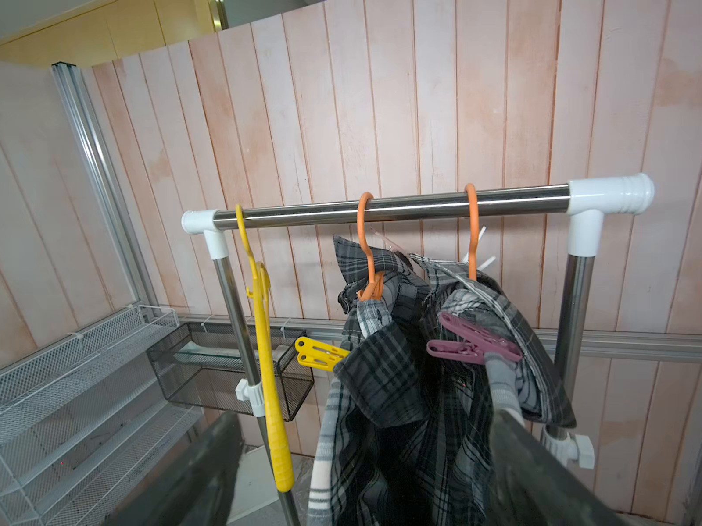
1. From the camera's view, to sweep the yellow clothespin at (318, 353) away from the gripper, do you sweep to the left?
yes
2. If the yellow clothespin at (318, 353) stays put and the mauve clothespin at (473, 341) is nudged so they separate, which way is the mauve clothespin at (473, 341) nudged, right or left, as the camera sees it?
right
3. If the mauve clothespin at (473, 341) were nudged toward the picture's centre line, which way would it travel, left or right?
left
